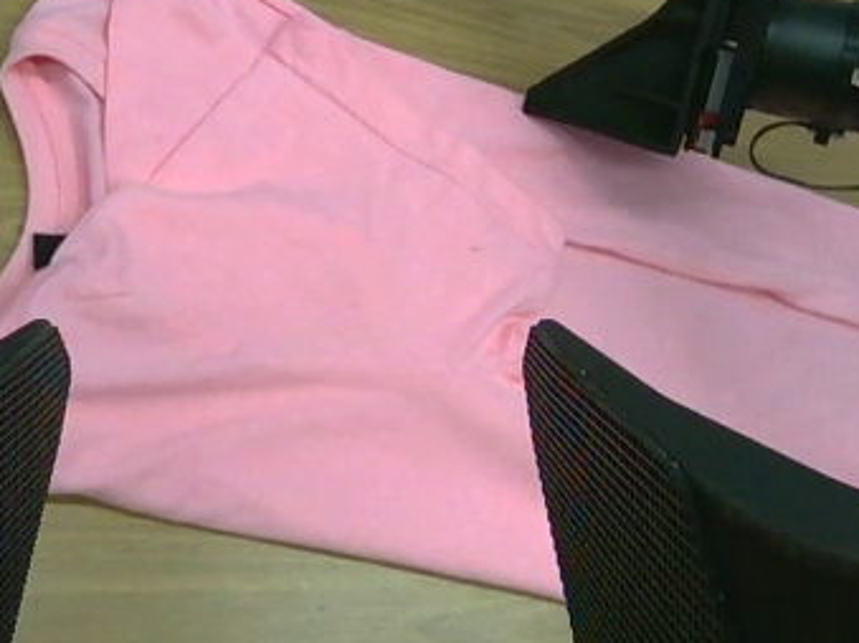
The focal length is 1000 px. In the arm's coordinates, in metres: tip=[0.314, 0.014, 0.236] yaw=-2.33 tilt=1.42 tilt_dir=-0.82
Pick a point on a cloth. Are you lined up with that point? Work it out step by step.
Cloth: pixel (320, 229)
Going straight down, the gripper lands at: (59, 574)
Offset right in the image ≈ 0.092 m
Offset up in the image ≈ 0.149 m
Image right, in the arm's axes = (cos(yaw), sin(yaw)) = (cos(-2.33), sin(-2.33)) = (-0.688, -0.725)
Image up, in the arm's axes = (-sin(yaw), cos(yaw)) = (0.725, -0.688)
Move = offset right × image right + offset up × image up = 0.092 × (-0.688, -0.725) + 0.149 × (0.725, -0.688) = (0.045, -0.169) m
Target = tip + move = (0.314, 0.014) + (0.045, -0.169) = (0.359, -0.155) m
Distance to move = √(0.045² + (-0.169)²) = 0.175 m
Lined up (within 0.02 m)? 0.175 ≥ 0.02, so no
